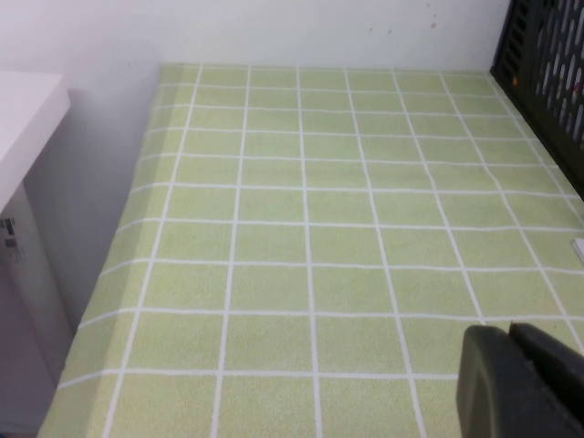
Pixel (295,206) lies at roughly 39.5 cm from the camera.
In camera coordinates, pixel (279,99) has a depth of 52.4 cm.
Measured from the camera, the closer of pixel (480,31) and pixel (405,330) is pixel (405,330).
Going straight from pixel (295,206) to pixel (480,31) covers 31.5 cm.
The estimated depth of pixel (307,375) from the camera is 28.3 cm.
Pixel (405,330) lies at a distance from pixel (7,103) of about 42.4 cm.
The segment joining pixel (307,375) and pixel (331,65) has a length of 38.7 cm.
